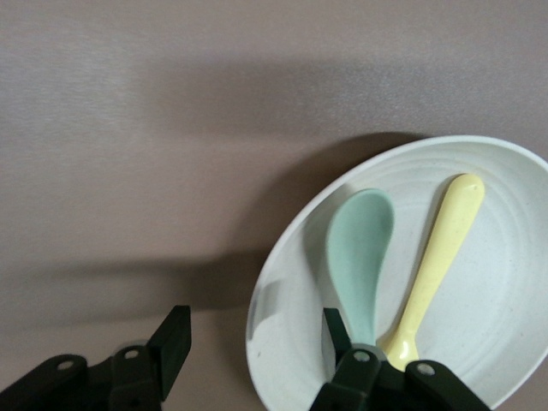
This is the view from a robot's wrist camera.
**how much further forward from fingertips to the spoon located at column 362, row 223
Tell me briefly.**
Approximately 10 millimetres.

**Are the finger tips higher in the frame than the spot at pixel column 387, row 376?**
Yes.

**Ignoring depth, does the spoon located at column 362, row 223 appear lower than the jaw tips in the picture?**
No.

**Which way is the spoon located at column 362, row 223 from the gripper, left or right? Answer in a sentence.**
That's right.

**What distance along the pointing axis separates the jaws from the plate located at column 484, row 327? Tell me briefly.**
Approximately 60 millimetres.

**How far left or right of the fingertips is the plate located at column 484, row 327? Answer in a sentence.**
I'd say 153 millimetres to the right.

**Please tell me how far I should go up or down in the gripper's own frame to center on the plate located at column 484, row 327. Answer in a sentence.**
It's 24 millimetres down in the gripper's frame.

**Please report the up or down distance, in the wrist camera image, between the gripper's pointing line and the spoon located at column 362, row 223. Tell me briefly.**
Around 55 millimetres up, I think.

